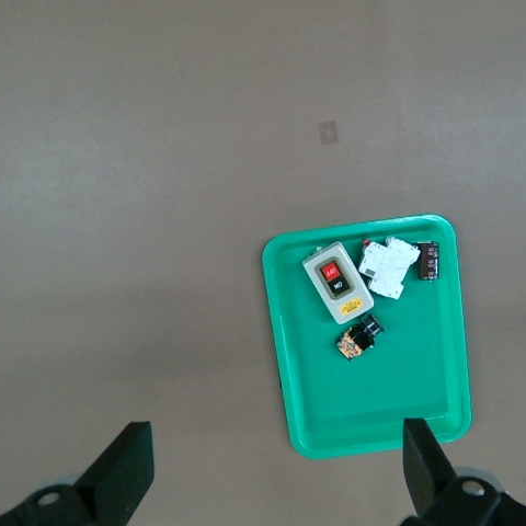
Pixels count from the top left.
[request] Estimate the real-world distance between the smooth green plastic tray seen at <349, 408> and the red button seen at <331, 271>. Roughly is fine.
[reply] Roughly 221 mm
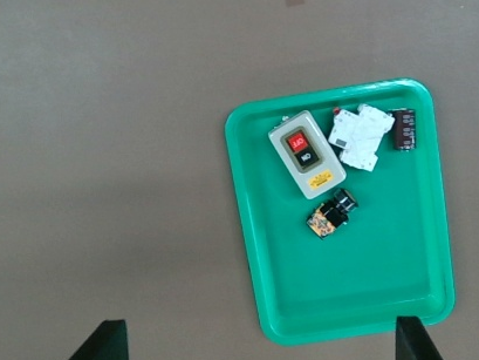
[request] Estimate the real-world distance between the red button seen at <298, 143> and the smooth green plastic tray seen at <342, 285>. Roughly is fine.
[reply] Roughly 218 mm
